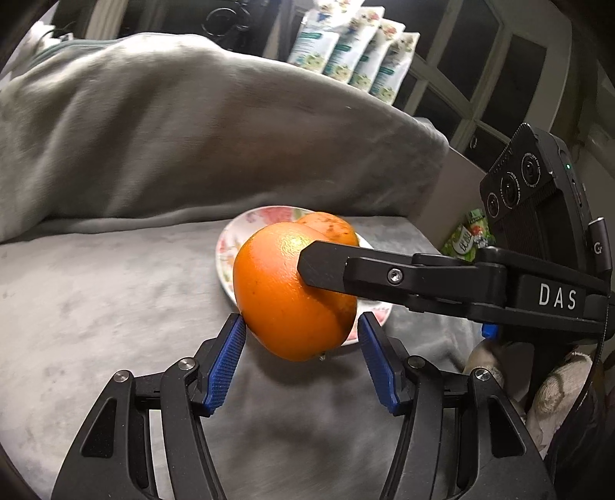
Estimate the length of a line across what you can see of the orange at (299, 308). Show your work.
Physical size ≈ 6.8 cm
Edge pixels: (260, 229), (321, 352)
Apparent size = √((321 - 260)² + (352 - 229)²) = 137 px
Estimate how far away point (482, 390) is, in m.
0.053
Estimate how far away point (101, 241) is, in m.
0.186
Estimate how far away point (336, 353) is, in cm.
19.2
